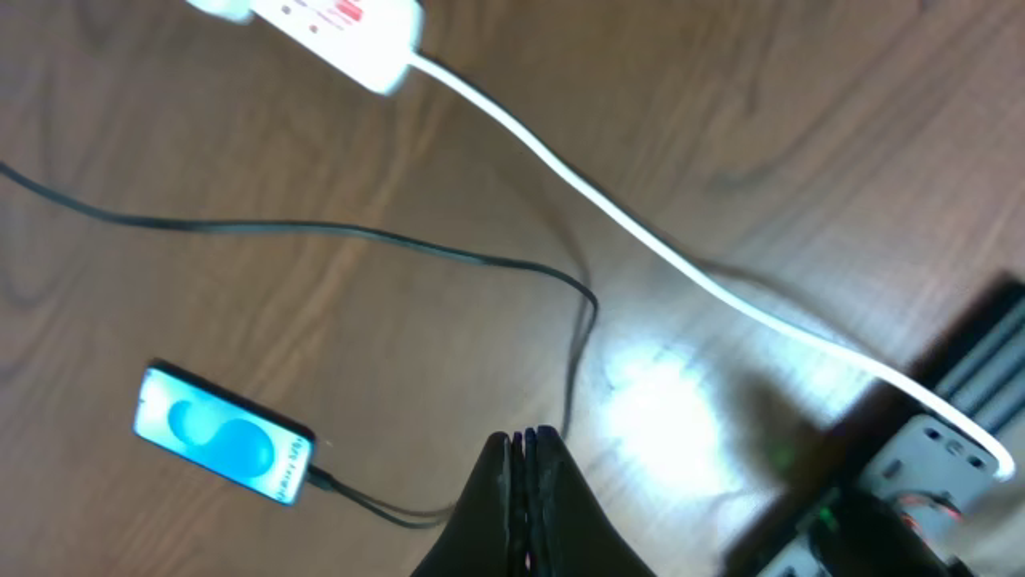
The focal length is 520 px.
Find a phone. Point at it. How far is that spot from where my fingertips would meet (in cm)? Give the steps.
Where the fingertips would meet: pixel (506, 477), depth ≈ 9.5 cm
Phone: pixel (247, 443), depth ≈ 44.3 cm
Forward = object depth − fingertip depth = 44.3 − 9.5 = 34.8 cm
Right of the fingertips ≈ -22.3 cm
Down from the fingertips ≈ 10.0 cm
Straight-line distance = √(forward² + right² + down²) = √(34.8² + (-22.3)² + 10.0²) = 42.5 cm
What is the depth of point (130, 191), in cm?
41.5
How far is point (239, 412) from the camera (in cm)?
43.8
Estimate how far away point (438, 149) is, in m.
0.38
